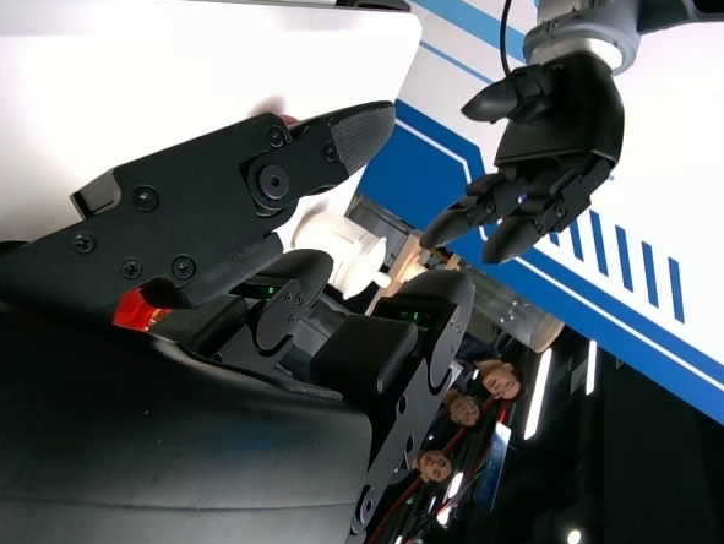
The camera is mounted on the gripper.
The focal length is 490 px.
Seen from the camera, the spot at pixel (192, 468) lies at a depth of 6.3 cm.
Seen from the camera, the spot at pixel (304, 43) lies at a depth of 39.7 cm.
Seen from the camera, the spot at pixel (523, 212) lies at a depth of 30.6 cm.
Seen from the camera, the spot at pixel (621, 414) lies at a depth of 373.9 cm.
Seen from the camera, the spot at pixel (711, 513) lies at a depth of 261.0 cm.
